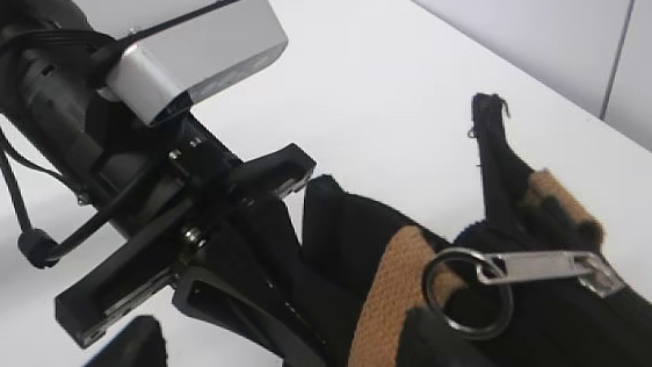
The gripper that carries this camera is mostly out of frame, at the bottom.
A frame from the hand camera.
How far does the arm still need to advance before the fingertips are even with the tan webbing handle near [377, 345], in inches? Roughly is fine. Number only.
2
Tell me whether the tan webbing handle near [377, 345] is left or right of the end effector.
right
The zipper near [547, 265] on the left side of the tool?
No.
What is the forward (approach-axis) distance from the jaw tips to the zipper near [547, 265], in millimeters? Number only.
27
